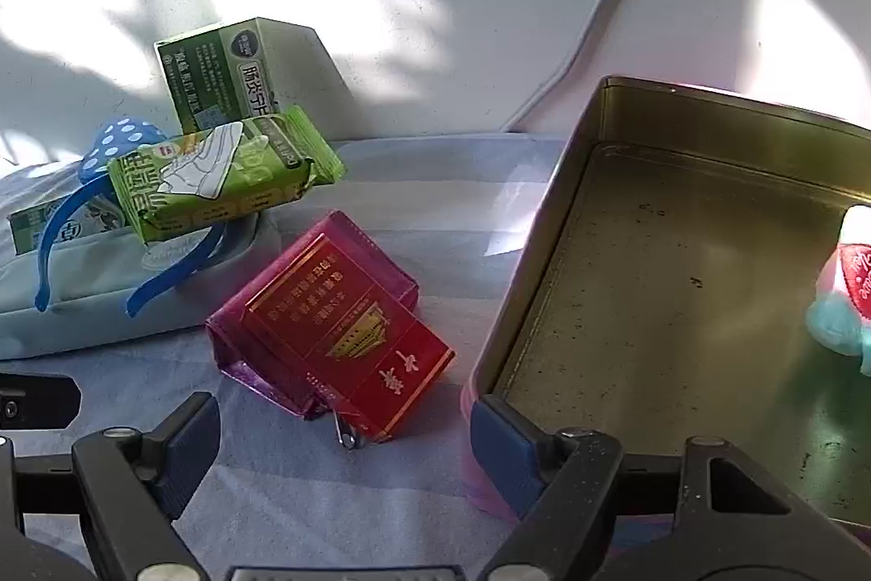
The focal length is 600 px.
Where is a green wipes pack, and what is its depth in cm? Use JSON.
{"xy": [187, 183], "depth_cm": 33.7}
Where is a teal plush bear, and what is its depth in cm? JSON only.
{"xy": [858, 303], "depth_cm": 21.9}
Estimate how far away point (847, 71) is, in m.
0.356
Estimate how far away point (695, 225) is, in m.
0.347
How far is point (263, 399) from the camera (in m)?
0.304
